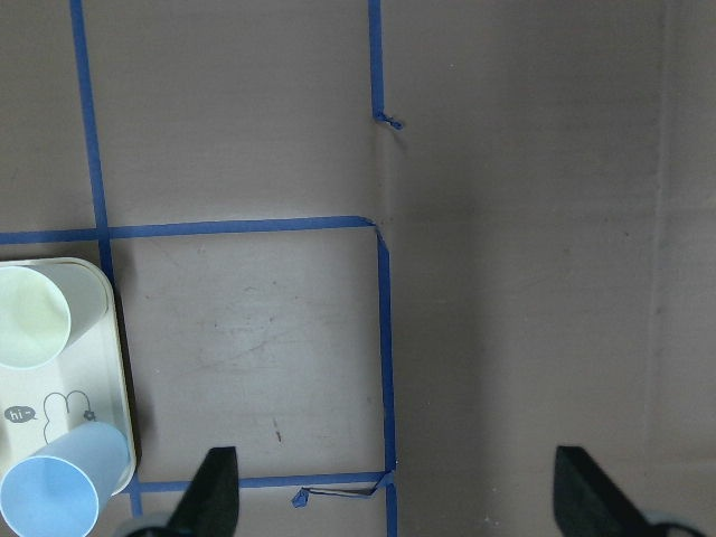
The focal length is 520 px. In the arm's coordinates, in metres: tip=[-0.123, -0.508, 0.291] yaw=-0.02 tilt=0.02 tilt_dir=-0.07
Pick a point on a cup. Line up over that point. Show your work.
Cup: pixel (56, 492)
Where the gripper would land: (371, 297)
Error right in the picture ≈ -0.273 m
Error up in the picture ≈ -0.157 m
Picture right, in the arm's axes = (cos(yaw), sin(yaw)) = (cos(-0.02), sin(-0.02)) = (1.000, -0.020)
Picture up, in the arm's axes = (-sin(yaw), cos(yaw)) = (0.020, 1.000)
Move = error right · picture right + error up · picture up = -0.273 · (1.000, -0.020) + (-0.157) · (0.020, 1.000) = (-0.276, -0.152) m
Goal = tip + move = (-0.123, -0.508) + (-0.276, -0.152) = (-0.399, -0.660) m
Length of the move = √((-0.276)² + (-0.152)²) = 0.315 m
Already lined up (within 0.02 m)? 0.315 ≥ 0.02, so no
